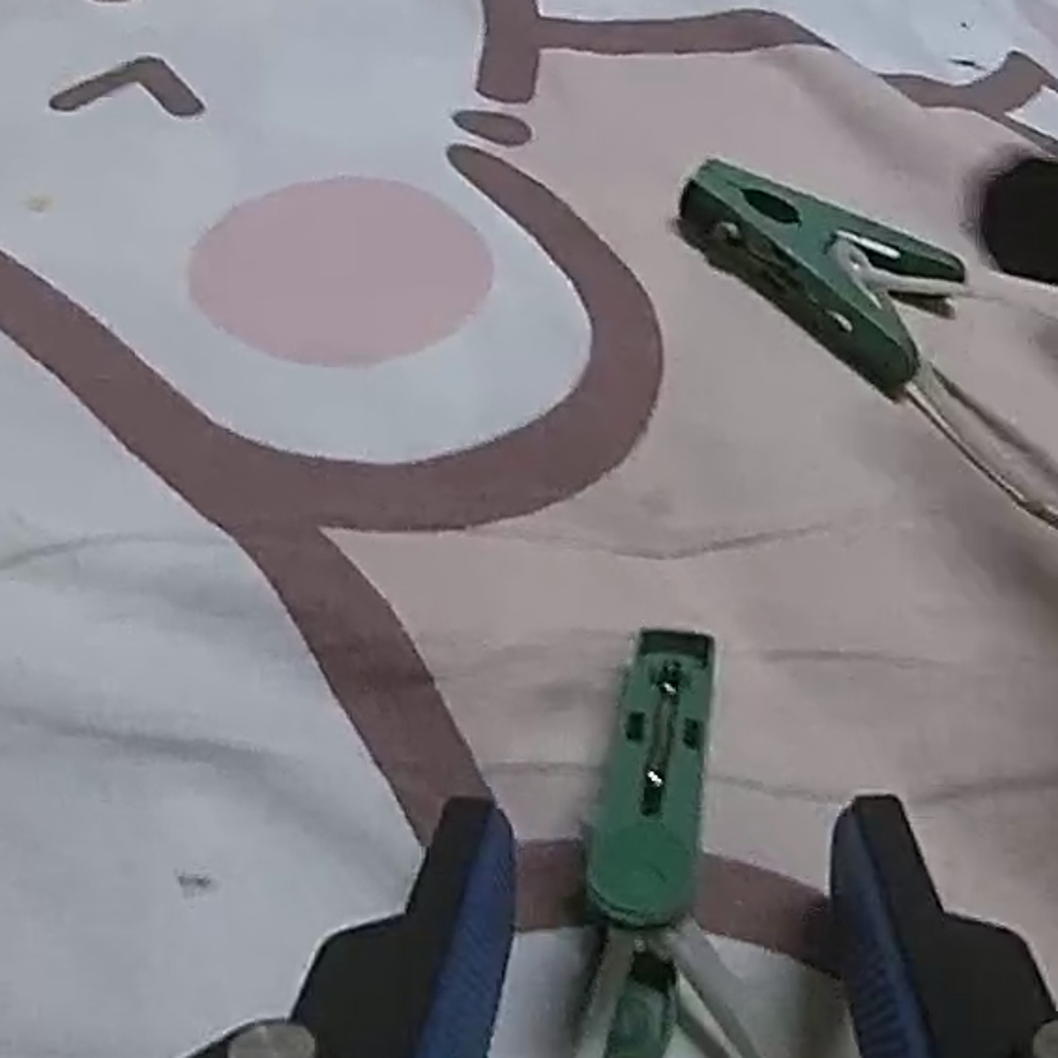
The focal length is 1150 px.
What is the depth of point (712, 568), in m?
0.157
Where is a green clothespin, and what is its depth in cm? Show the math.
Location: (772, 235)
Edges: (680, 200), (899, 314)
Size in pixels = √((899 - 680)² + (314 - 200)²) = 247 px
Physical size ≈ 4.3 cm
Depth = focal length · physical size / size in pixels = 1150 · 4.3 / 247 = 20.0 cm
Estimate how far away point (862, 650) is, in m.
0.156
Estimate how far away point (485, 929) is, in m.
0.100
